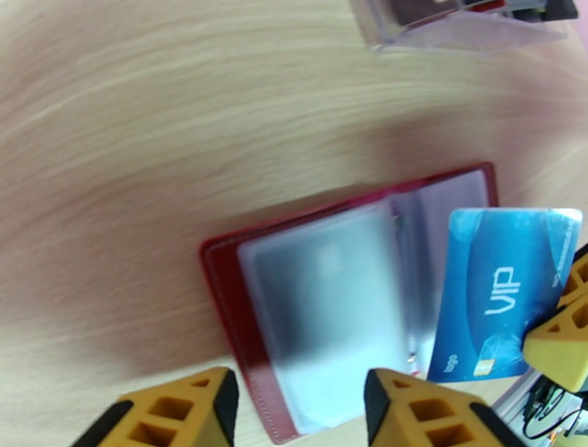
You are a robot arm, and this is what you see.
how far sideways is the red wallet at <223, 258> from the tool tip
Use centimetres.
left by 2.6 centimetres
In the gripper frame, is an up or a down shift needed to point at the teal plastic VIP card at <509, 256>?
up
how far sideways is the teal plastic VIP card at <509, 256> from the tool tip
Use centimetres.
right by 7.6 centimetres
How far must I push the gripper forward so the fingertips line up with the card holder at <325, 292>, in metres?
around 0.031 metres
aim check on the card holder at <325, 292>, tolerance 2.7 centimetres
yes
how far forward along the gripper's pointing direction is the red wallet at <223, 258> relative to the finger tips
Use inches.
around 1.1 inches
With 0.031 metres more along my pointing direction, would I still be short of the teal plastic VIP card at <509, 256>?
no
